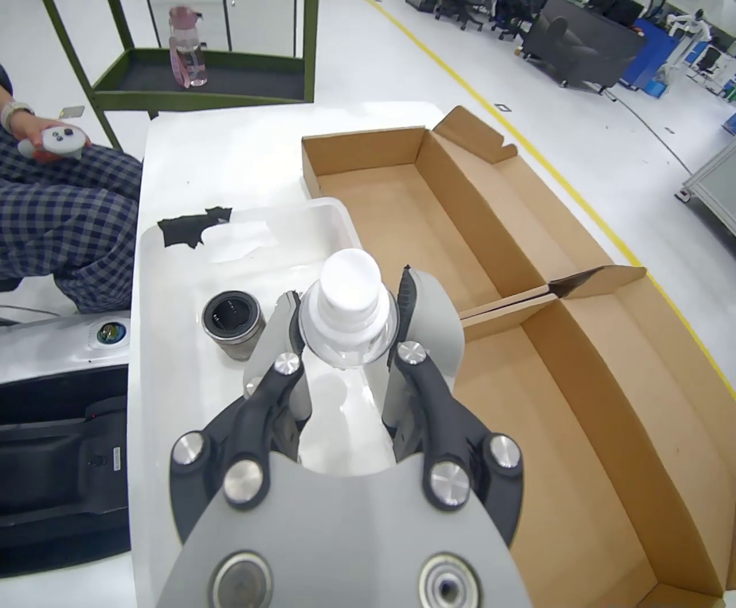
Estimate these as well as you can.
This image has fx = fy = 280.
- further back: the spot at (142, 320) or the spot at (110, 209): The spot at (110, 209).
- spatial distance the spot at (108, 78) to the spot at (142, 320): 1.037m.
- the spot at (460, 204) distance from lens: 0.406m.
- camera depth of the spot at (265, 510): 0.053m.
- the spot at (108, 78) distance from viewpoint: 0.769m.
